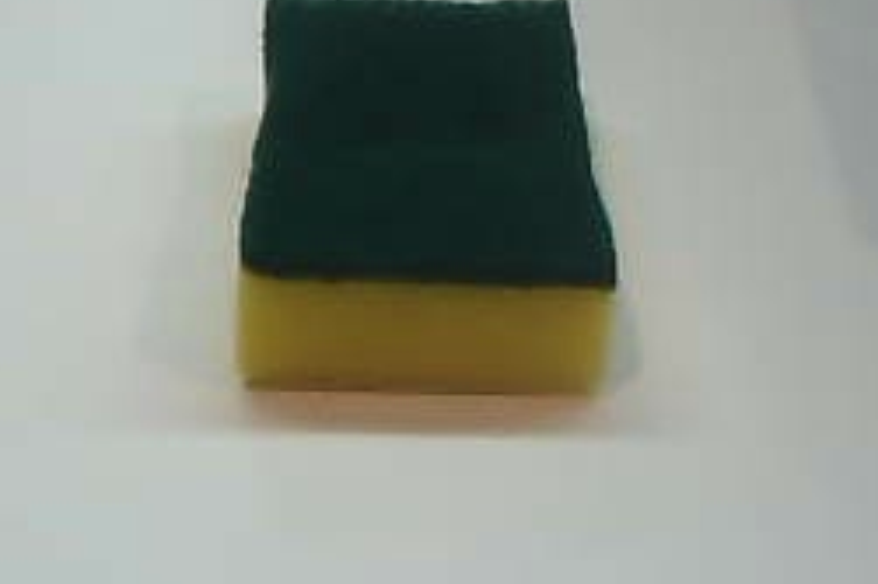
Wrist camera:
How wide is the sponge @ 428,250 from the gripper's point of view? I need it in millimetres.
67
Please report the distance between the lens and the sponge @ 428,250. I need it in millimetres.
294
